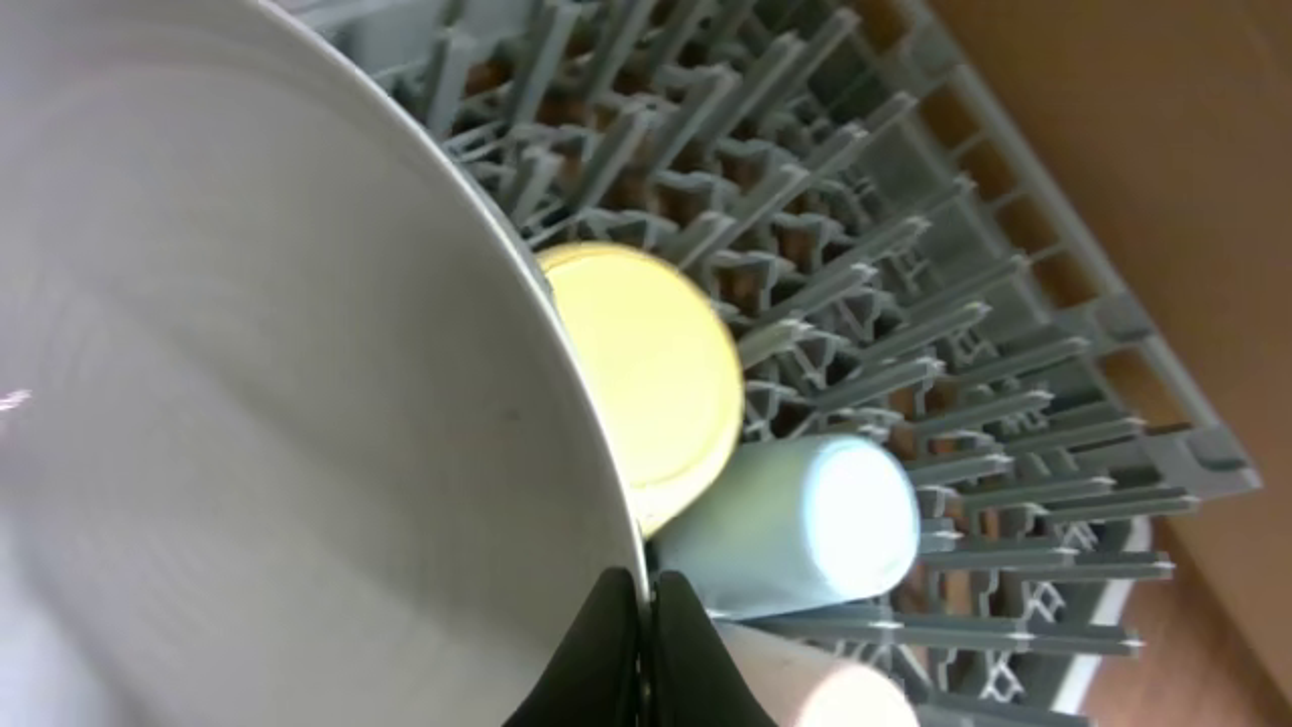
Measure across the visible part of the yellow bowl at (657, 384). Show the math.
Actual size ≈ 9.2 cm
Edges: (615, 246), (706, 488)
Size in the image = √((706 − 615)² + (488 − 246)²) = 259 px
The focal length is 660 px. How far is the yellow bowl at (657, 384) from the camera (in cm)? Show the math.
Distance = focal length × actual size ÷ size in the image = 660 × 9.2 ÷ 259 = 23.4 cm
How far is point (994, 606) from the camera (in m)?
0.386
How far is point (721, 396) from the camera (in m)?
0.238
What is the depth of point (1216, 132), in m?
0.317
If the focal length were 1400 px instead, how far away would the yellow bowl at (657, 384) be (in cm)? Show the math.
Distance = focal length × actual size ÷ size in the image = 1400 × 9.2 ÷ 259 = 49.7 cm
